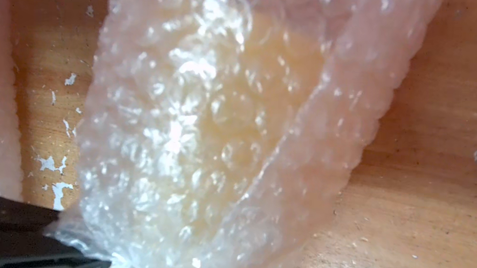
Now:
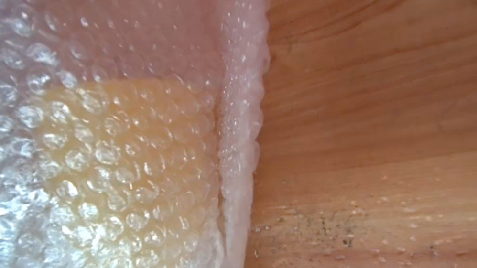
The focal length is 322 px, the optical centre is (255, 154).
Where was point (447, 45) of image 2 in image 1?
out of view
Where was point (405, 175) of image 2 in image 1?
out of view
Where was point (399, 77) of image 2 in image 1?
out of view
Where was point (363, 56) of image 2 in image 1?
out of view
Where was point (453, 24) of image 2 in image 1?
out of view
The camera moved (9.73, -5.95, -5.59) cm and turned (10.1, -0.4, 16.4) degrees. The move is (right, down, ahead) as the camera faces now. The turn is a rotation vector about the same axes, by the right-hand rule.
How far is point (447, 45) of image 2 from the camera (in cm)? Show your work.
Same point in image 1: out of view, so can't triangulate
Depth by eye ≈ 15.9 cm
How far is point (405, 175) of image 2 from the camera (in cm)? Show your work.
Same point in image 1: out of view, so can't triangulate
Depth by eye ≈ 16.7 cm
